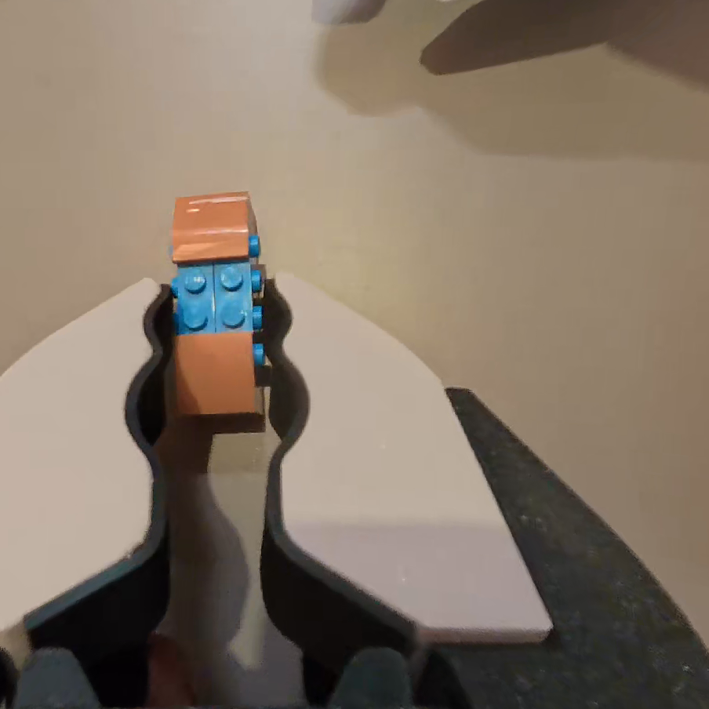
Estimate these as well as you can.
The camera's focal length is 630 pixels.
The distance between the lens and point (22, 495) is 7 centimetres.
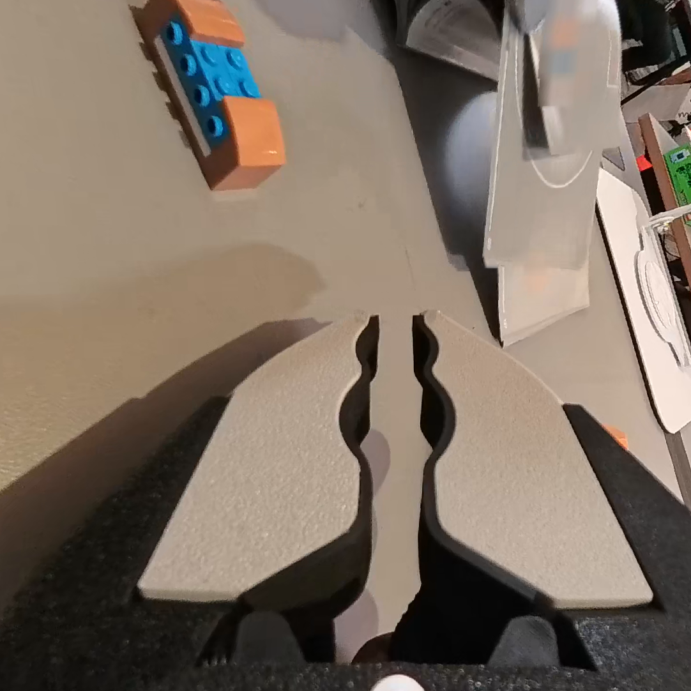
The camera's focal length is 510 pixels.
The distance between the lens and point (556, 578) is 6 centimetres.
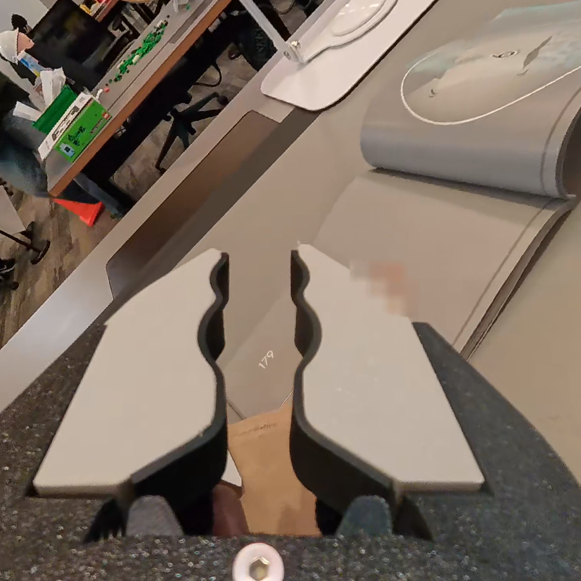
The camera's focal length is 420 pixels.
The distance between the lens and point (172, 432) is 7 centimetres.
